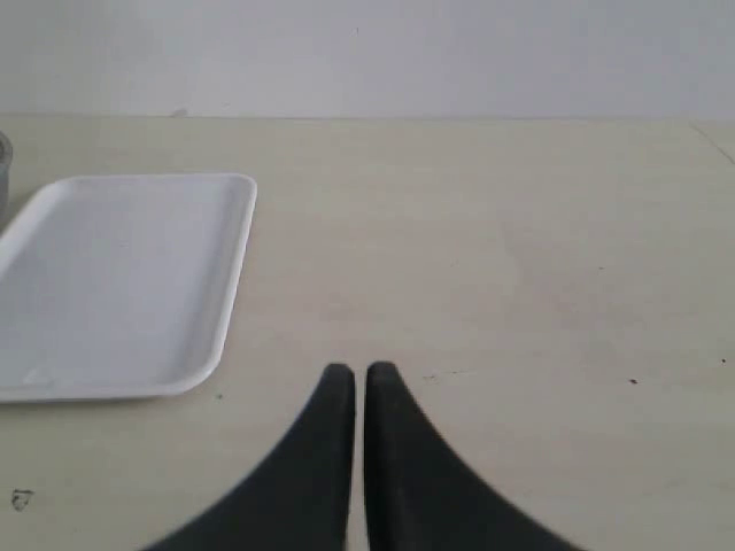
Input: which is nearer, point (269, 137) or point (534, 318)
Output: point (534, 318)
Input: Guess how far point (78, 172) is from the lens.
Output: 55.1 cm
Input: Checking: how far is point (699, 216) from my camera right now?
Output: 48.3 cm
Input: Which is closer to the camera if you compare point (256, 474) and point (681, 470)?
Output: point (256, 474)
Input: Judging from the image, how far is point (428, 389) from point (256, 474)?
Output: 26.1 cm
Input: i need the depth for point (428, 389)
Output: 32.6 cm
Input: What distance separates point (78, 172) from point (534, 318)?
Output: 44.3 cm
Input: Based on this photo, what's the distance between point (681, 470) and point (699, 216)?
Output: 27.4 cm
